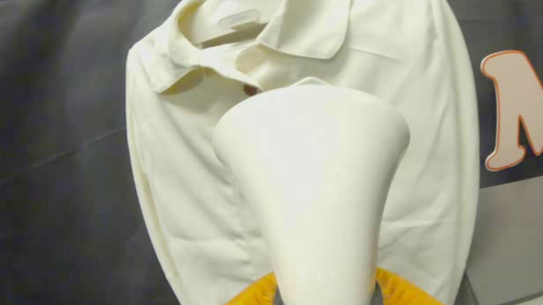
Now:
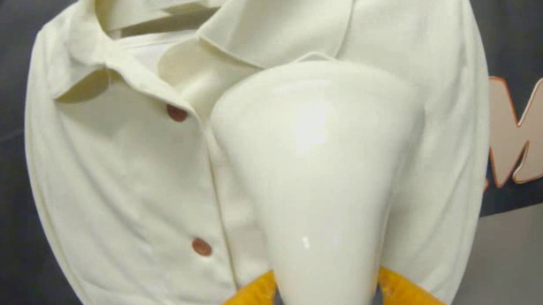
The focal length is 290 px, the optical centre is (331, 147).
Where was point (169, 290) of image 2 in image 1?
[243, 220]
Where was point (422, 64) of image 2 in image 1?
[400, 42]
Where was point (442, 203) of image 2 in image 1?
[431, 135]
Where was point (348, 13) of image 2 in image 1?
[347, 18]
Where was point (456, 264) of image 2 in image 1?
[458, 189]
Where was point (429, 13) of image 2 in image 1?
[403, 7]
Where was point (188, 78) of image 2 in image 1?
[255, 67]
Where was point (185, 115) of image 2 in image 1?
[255, 90]
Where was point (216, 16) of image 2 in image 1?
[266, 29]
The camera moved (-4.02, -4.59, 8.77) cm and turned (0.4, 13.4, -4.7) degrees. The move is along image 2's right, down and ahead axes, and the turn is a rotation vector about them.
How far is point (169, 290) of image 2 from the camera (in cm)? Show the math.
In image 1: (243, 220)
Lens distortion: too large to triangulate
Depth by eye ≈ 17.3 cm
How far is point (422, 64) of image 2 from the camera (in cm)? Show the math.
In image 1: (400, 42)
Lens distortion: too large to triangulate
Depth by eye ≈ 15.8 cm
